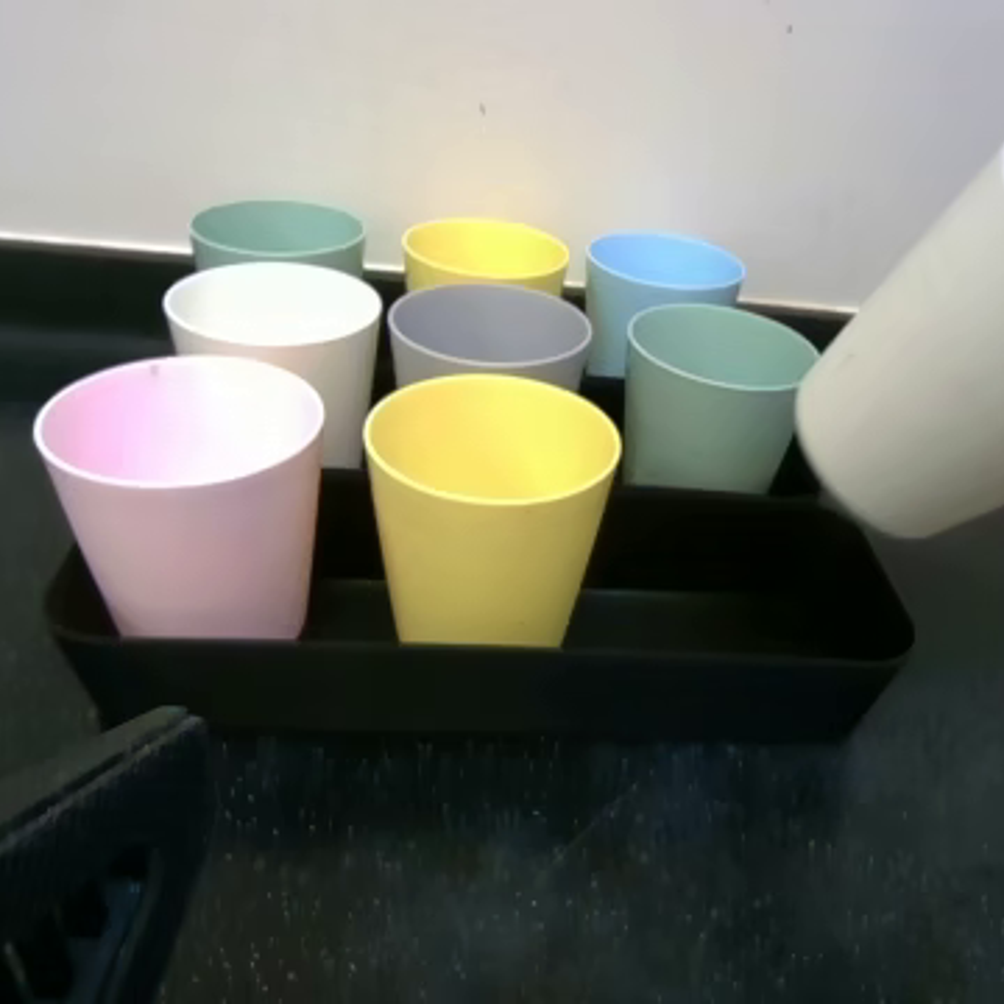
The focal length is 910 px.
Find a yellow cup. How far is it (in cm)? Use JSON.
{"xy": [492, 447], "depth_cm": 31.1}
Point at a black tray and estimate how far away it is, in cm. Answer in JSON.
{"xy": [740, 626], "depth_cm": 35.0}
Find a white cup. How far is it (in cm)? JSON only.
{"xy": [988, 386], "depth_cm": 20.3}
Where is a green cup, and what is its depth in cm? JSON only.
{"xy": [720, 347], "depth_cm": 39.9}
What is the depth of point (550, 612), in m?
0.285
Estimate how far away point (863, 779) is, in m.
0.296
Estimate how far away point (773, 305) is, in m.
0.515
